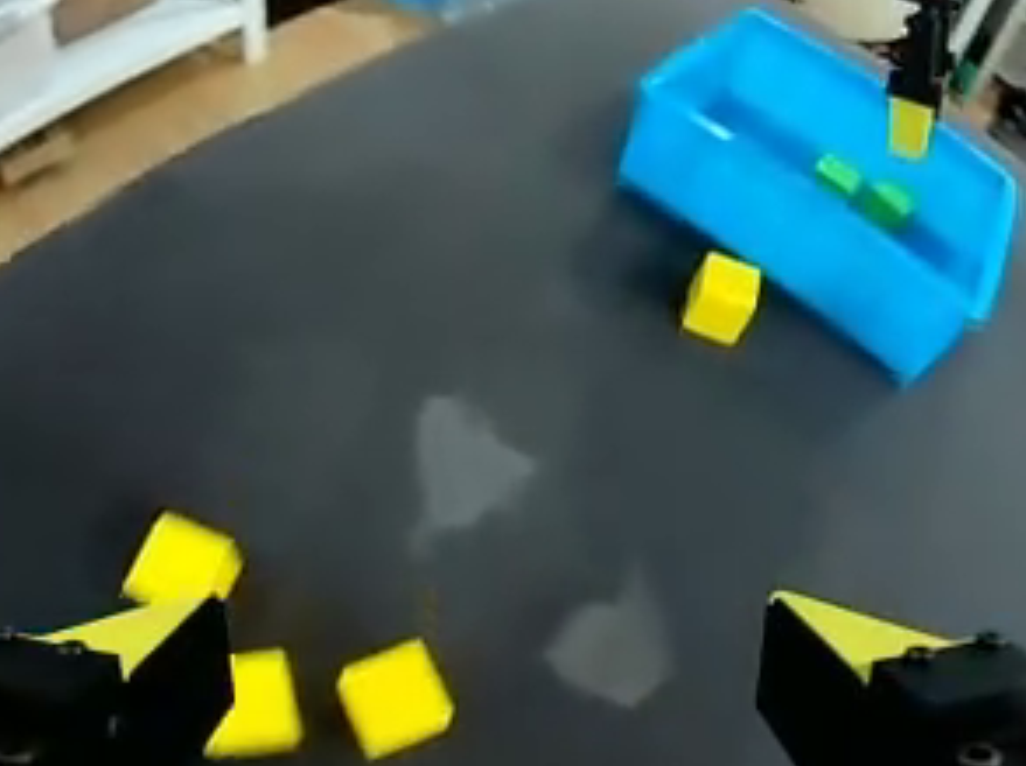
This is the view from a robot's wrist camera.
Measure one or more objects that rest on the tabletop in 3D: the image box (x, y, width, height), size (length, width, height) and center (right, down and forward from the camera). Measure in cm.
1. yellow cube: [683, 252, 77, 94]; [3.5, 3.0, 3.1]; [10.6, -4.1, 37.4] cm

